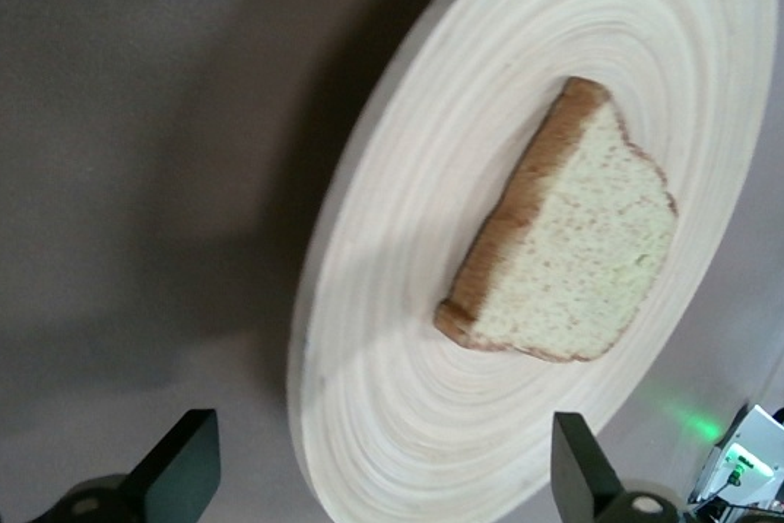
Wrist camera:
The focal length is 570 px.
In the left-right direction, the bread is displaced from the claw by 0.08m to the right.
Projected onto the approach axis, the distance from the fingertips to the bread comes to 0.10m.
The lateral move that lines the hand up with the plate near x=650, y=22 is 0.11m to the right.
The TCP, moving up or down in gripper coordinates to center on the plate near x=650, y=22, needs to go 0.15m up.
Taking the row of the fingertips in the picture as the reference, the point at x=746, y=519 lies below it.
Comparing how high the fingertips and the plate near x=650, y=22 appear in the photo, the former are lower.
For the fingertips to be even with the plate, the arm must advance 0.09m.
